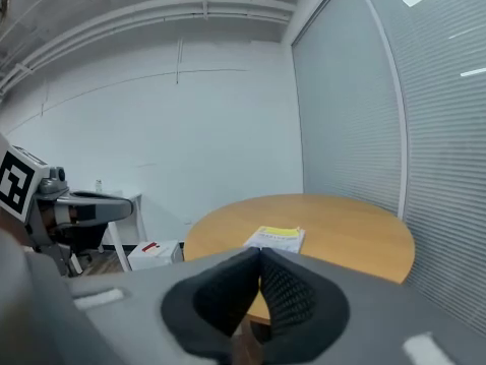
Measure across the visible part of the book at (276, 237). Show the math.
True size ≈ 17.8 cm
Endpoints: (253, 234), (302, 241)
Apparent size = √((302 − 253)² + (241 − 234)²) = 49 px
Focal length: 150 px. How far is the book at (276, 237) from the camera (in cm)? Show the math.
Distance = focal length × true size / apparent size = 150 × 17.8 / 49 = 54.5 cm
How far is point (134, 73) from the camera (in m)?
1.46
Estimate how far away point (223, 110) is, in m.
1.76
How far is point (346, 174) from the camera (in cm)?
107.0
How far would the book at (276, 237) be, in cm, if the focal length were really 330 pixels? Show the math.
Distance = focal length × true size / apparent size = 330 × 17.8 / 49 = 119.9 cm
